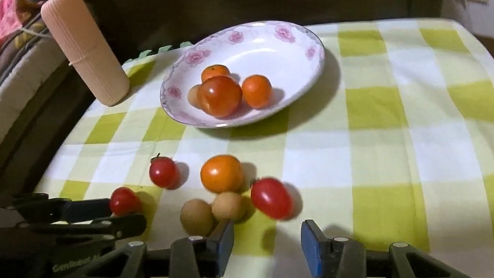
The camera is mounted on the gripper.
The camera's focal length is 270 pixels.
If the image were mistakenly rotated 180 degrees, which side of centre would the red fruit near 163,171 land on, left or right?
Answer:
right
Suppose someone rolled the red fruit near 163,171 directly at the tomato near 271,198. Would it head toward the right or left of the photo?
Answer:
right
